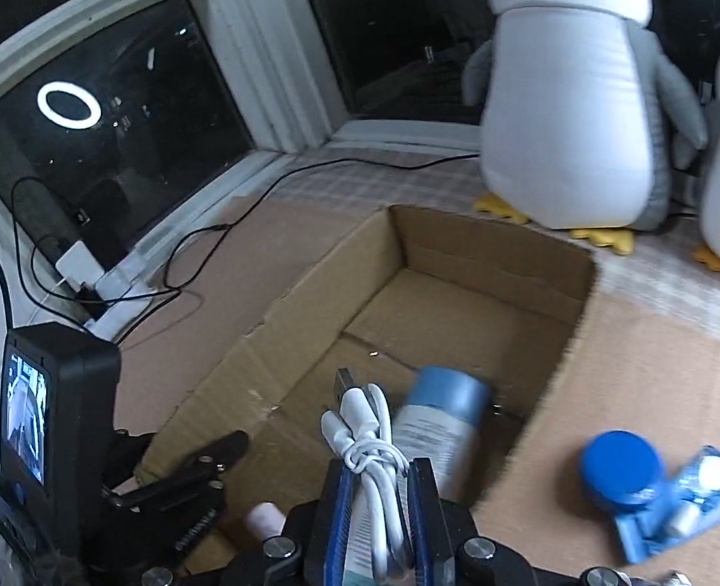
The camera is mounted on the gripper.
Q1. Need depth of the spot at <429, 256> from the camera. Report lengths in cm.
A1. It's about 30.2cm away.

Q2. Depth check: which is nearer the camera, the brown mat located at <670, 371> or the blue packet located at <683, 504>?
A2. I'd say the blue packet.

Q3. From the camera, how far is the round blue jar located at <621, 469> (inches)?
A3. Approximately 6.2in.

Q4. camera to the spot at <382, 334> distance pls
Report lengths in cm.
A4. Roughly 28.2cm from the viewpoint.

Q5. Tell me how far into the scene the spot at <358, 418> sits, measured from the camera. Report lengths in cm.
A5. 11.8cm from the camera.

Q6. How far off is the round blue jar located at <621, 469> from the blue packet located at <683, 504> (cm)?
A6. Approximately 4.2cm.

